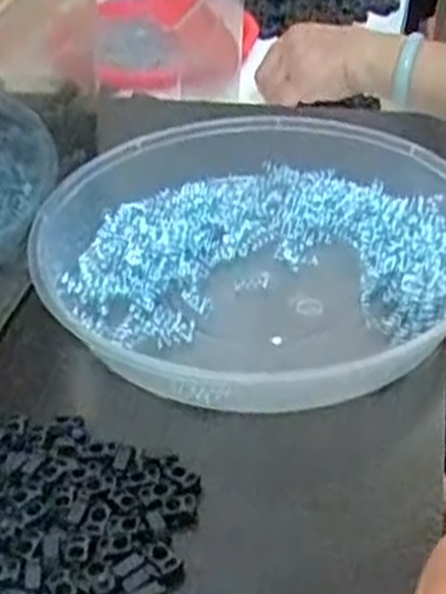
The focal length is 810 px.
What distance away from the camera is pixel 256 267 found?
0.45 meters

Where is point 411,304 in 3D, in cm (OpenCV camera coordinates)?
(9.6, 0.4, 40.7)

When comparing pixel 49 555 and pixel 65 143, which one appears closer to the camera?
pixel 49 555

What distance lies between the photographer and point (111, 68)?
2.885 feet

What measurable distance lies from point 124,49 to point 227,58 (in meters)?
0.12

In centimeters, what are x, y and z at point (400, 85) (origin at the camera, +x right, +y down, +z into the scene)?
(16.5, -19.5, 76.0)

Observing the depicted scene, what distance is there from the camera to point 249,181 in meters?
0.51

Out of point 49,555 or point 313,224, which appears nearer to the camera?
point 49,555

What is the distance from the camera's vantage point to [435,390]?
1.222 ft

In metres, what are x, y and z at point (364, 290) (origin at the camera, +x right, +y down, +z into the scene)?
(0.075, -0.003, 0.424)

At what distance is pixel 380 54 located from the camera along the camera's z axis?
0.73 m

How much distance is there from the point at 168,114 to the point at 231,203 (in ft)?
0.53

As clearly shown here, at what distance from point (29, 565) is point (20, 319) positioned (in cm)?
15.4

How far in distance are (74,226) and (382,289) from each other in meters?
0.18

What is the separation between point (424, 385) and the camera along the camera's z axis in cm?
37.2

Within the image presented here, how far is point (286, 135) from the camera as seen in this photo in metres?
0.52

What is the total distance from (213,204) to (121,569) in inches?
9.64

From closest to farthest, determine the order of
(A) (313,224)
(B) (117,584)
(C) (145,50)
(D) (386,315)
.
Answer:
(B) (117,584) < (D) (386,315) < (A) (313,224) < (C) (145,50)

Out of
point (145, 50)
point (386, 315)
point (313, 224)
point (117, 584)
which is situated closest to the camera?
point (117, 584)

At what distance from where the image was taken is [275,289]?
0.43 meters

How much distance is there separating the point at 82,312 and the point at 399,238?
17.8 centimetres

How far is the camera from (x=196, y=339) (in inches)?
16.04

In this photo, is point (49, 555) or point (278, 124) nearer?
point (49, 555)
